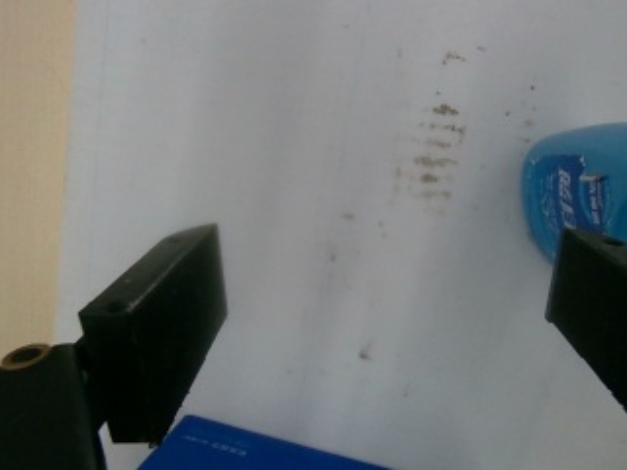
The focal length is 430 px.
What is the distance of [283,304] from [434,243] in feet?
0.39

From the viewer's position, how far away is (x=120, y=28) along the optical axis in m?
0.30

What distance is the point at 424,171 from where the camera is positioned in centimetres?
28.2

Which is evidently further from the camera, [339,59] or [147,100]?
[147,100]

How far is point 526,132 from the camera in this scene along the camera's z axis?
0.27 metres

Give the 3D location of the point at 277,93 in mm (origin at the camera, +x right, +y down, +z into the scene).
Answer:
(-24, -97, 292)

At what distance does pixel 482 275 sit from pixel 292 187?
14.5 centimetres

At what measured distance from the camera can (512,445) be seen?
301mm

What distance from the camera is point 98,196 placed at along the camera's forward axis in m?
0.33

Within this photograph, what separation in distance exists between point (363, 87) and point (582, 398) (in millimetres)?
266

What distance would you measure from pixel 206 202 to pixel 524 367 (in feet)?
0.84

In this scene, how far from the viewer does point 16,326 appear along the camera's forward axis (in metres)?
0.37

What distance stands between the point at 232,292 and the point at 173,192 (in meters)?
0.08

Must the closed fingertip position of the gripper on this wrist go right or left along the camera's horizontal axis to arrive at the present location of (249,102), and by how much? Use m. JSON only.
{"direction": "left", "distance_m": 0.061}

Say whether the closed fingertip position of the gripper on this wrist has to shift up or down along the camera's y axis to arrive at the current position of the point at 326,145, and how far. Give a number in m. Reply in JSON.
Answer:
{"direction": "up", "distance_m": 0.068}

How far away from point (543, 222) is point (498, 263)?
51 millimetres

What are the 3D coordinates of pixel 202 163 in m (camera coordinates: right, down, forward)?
(-0.078, -0.051, 0.309)

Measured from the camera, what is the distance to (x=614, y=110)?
0.26 metres

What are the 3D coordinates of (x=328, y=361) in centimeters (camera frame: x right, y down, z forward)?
(1.1, 9.4, 31.6)

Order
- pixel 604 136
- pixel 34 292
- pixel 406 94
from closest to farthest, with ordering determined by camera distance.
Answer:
pixel 604 136
pixel 406 94
pixel 34 292

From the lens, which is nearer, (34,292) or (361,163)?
(361,163)

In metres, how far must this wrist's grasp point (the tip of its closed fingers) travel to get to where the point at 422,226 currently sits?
0.18

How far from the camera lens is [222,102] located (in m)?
0.30

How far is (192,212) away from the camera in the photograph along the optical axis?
31.6 cm

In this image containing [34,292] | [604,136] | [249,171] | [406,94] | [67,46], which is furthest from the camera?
[34,292]

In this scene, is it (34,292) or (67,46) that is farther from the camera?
(34,292)

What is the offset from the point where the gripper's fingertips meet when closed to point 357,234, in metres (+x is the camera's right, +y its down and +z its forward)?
(0.013, -0.008, 0.185)
